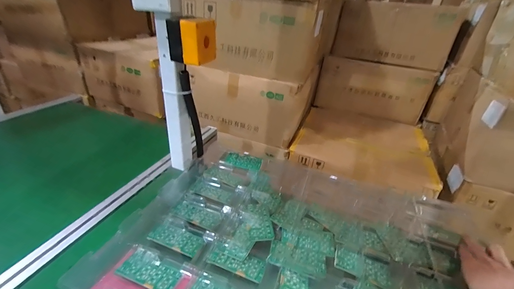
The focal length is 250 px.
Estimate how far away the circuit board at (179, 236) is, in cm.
44.1
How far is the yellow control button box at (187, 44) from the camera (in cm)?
48.1
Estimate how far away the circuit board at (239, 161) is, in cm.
64.4
